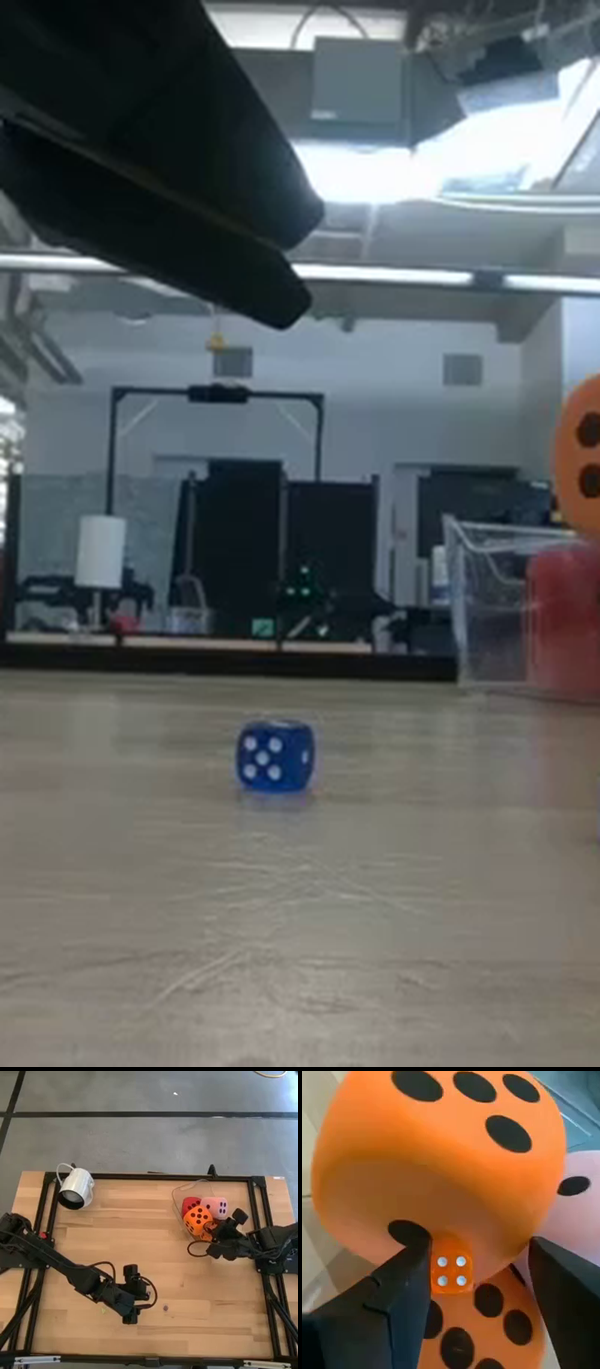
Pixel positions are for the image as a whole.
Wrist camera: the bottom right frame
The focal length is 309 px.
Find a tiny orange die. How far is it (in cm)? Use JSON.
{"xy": [453, 1269], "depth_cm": 10.3}
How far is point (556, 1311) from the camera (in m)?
0.085
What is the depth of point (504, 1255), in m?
0.110
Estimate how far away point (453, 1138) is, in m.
0.089
